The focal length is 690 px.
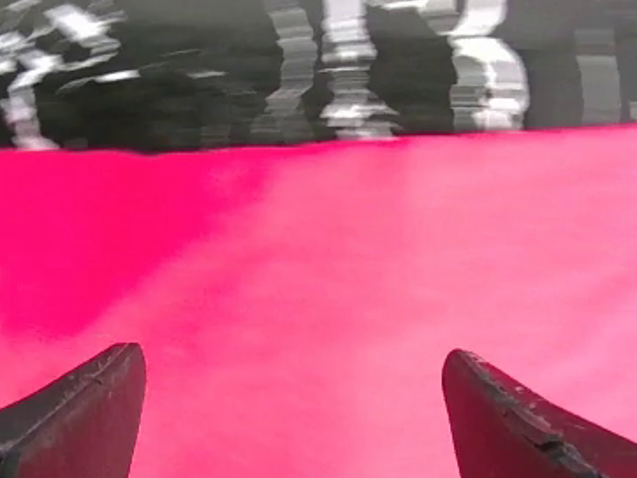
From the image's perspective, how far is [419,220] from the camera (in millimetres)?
232

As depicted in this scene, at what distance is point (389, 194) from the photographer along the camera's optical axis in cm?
22.6

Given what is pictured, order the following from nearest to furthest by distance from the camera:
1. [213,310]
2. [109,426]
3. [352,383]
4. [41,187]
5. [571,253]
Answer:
[109,426] < [41,187] < [213,310] < [352,383] < [571,253]

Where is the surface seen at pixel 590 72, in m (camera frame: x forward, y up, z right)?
(0.254, 0.060, 0.099)

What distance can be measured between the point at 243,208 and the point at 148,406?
0.067 meters

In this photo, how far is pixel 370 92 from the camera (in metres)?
0.222

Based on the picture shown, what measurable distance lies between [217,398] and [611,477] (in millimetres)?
152

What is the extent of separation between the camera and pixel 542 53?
0.802ft

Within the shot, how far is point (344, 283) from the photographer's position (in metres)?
0.224

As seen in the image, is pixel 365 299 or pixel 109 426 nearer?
pixel 109 426

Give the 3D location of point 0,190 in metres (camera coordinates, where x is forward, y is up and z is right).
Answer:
(0.183, 0.013, -0.085)

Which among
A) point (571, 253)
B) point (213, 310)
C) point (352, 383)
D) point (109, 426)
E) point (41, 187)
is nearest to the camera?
point (109, 426)

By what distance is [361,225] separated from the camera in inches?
8.81

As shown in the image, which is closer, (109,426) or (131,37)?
(109,426)

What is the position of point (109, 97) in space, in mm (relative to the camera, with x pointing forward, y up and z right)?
(192, 39, -58)

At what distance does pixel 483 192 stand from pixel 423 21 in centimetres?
6.1

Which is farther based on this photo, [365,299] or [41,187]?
[365,299]

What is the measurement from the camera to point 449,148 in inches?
9.16

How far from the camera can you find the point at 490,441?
4.45 inches

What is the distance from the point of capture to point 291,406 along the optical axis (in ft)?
0.731

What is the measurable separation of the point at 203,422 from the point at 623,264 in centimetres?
17.2

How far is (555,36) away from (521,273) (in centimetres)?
8.4

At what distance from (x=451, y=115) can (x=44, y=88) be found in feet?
0.420
